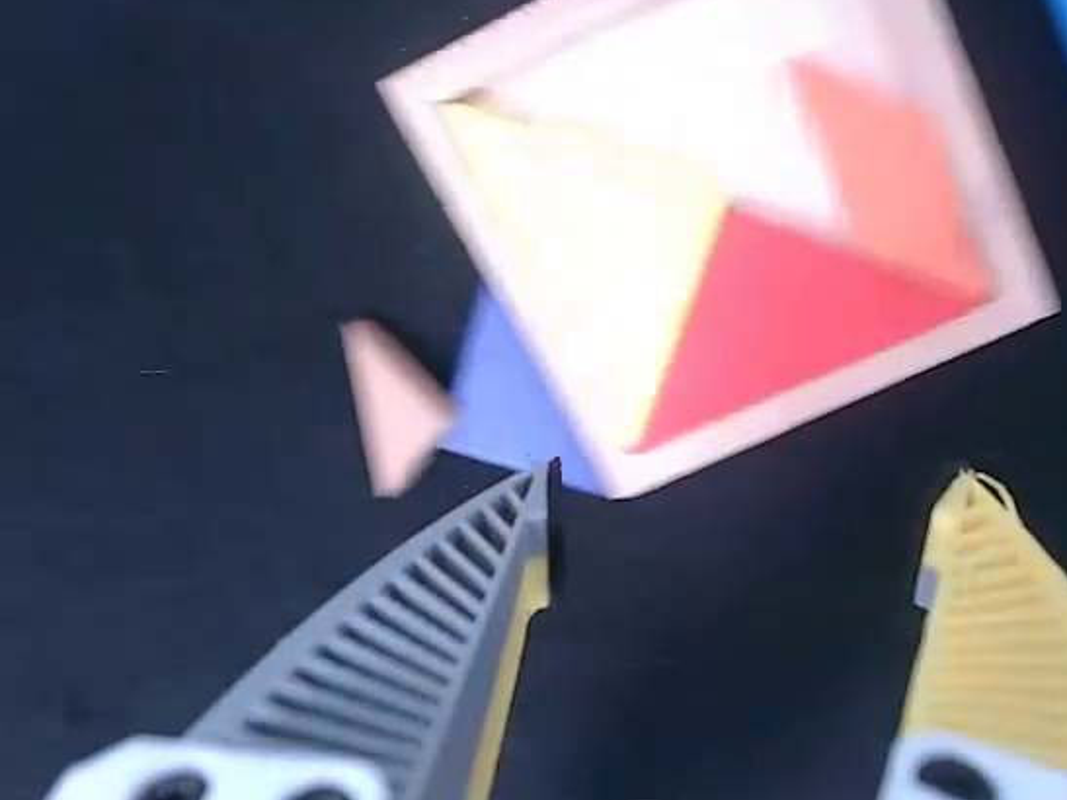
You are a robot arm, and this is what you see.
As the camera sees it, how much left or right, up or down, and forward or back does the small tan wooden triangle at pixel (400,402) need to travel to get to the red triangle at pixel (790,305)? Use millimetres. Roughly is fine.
Right: 98 millimeters; up: 25 millimeters; back: 6 millimeters
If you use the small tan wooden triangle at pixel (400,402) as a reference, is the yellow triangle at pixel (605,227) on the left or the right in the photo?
Right
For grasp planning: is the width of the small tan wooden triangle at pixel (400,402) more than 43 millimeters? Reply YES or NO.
NO
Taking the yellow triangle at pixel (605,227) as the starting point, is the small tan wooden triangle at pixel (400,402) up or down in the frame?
Down
